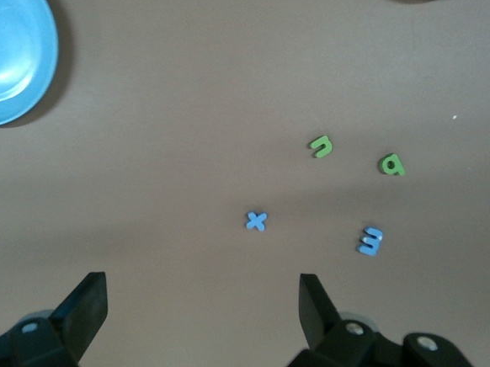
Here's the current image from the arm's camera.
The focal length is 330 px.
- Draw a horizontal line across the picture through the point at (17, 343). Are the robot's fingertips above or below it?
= above
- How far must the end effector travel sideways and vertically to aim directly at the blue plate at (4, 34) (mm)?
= 250 left and 202 up
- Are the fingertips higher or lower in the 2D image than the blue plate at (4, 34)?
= lower
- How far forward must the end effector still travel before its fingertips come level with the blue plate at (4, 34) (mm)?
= 238
